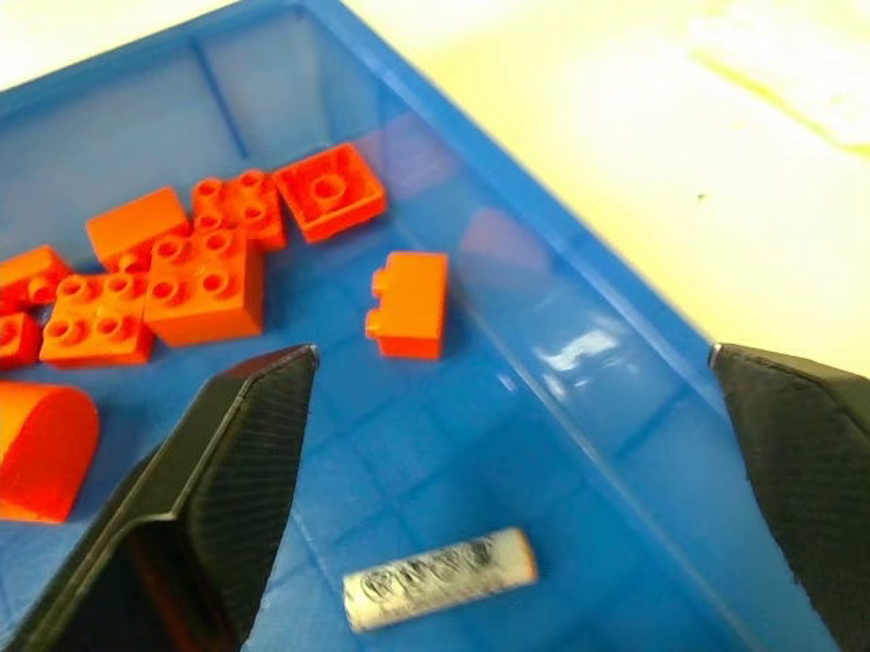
<question>The thin silver-white battery seen at <466, 571> and the blue bin seen at <568, 421>: which is further from the camera?</question>
<answer>The blue bin</answer>
<question>Work out how long the thin silver-white battery seen at <466, 571> is.</question>
<answer>1.9 in</answer>
<question>In three-dimensional space, how far apart are the orange plate brick seen at <405, 326> and the thin silver-white battery seen at <466, 571>?</question>
<answer>2.8 in</answer>
<question>how big is the orange plate brick seen at <405, 326> lengthwise</question>
<answer>1.3 in</answer>
<question>How wide is the orange plate brick seen at <405, 326>, for grasping purposes?</question>
<answer>0.8 in</answer>
